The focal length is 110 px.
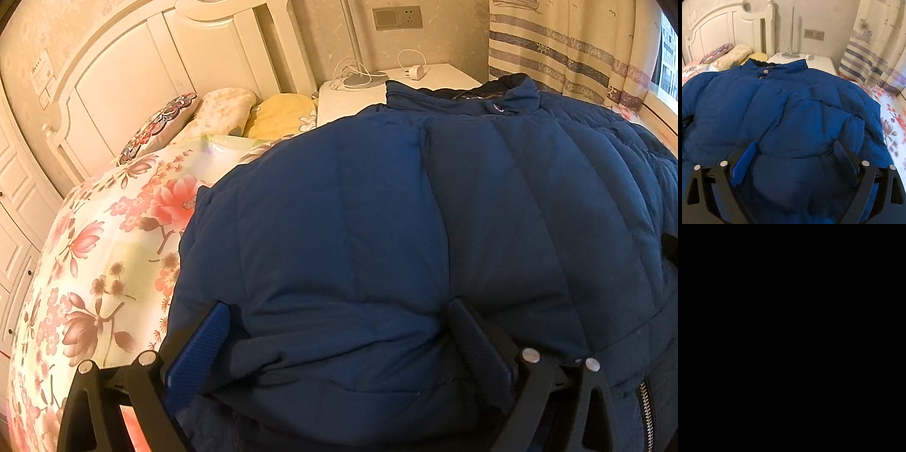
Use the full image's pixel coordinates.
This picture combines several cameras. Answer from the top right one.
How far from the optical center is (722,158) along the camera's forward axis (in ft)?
0.288

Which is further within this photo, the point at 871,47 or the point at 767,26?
the point at 767,26

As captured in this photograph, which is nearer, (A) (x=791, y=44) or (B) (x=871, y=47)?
(B) (x=871, y=47)

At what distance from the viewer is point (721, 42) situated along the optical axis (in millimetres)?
798

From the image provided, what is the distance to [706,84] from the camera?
0.560ft

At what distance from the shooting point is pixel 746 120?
0.123 metres

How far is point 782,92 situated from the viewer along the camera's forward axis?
0.155m

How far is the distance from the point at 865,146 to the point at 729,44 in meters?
1.136

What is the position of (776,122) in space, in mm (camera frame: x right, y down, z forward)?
(-20, 12, 123)

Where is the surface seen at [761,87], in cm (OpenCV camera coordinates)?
(-5.2, -3.8, 16.2)

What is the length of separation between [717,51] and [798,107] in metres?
0.961

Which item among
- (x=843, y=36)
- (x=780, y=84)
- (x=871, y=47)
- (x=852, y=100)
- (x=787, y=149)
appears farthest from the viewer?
(x=843, y=36)

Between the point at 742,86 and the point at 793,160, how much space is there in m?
0.140

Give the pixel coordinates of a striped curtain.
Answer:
[872, 56]

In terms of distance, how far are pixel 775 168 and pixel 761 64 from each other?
0.296 metres

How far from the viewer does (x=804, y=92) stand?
176 millimetres

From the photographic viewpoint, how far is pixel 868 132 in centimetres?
12.6

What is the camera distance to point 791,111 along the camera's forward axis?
131 mm
